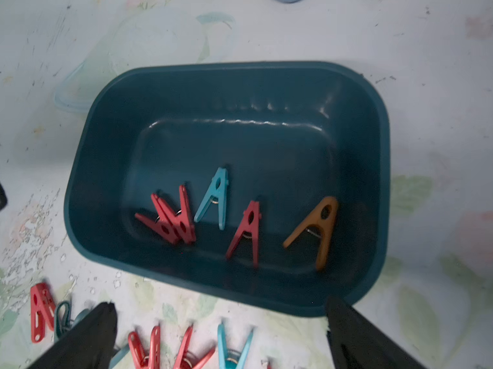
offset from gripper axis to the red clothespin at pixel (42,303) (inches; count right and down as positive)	-7.7, 5.2
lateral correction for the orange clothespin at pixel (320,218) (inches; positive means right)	3.5
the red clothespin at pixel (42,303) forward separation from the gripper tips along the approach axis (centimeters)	9.8
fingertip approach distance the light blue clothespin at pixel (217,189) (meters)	0.129
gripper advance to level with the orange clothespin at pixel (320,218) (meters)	0.092
